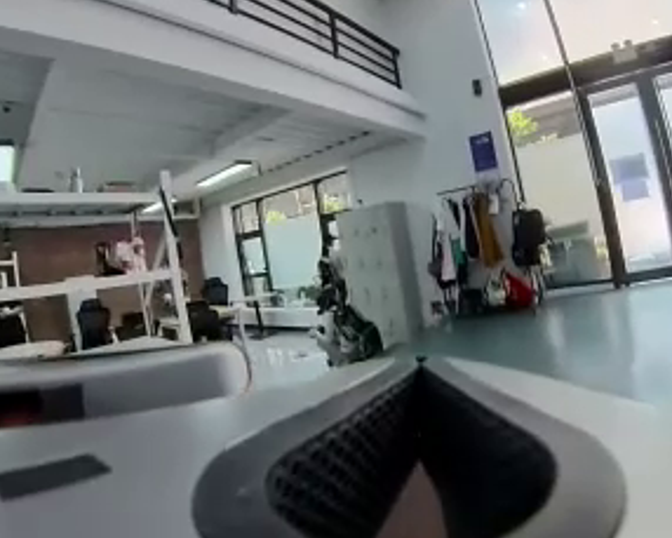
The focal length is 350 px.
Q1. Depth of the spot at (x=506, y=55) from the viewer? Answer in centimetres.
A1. About 344.1 centimetres

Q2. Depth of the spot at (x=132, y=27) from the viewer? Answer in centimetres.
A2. About 164.9 centimetres

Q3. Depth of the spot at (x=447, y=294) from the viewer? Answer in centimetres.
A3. About 403.7 centimetres

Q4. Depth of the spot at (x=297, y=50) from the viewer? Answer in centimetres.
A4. About 248.7 centimetres

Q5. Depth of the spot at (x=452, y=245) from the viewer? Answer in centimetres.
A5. About 377.8 centimetres

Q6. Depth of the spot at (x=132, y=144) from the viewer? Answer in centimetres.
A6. About 362.6 centimetres

